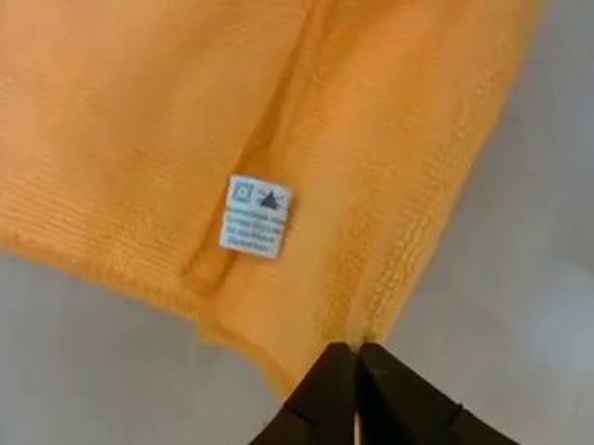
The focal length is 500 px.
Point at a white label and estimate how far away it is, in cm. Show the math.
Location: (257, 200)
Opposite edges: (247, 252), (262, 181)
Size in pixels = sqrt((262 - 247)^2 + (252 - 181)^2) = 73 px
Physical size ≈ 2.0 cm
Depth = focal length * physical size / size in pixels = 500 * 2.0 / 73 = 13.7 cm
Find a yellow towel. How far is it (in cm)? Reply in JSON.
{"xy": [50, 122], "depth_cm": 13.3}
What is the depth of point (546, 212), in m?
0.185
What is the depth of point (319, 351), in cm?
12.4
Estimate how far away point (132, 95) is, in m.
0.137
